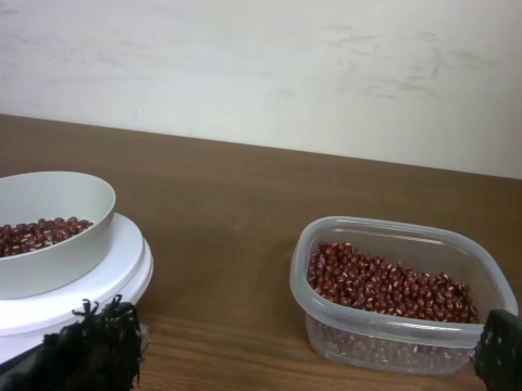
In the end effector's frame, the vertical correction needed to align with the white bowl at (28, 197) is 57 mm down.
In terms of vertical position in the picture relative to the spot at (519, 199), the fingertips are further down.
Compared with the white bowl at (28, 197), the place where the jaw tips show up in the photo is lower.
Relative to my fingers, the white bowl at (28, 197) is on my left.
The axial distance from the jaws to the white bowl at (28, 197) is 204 mm.
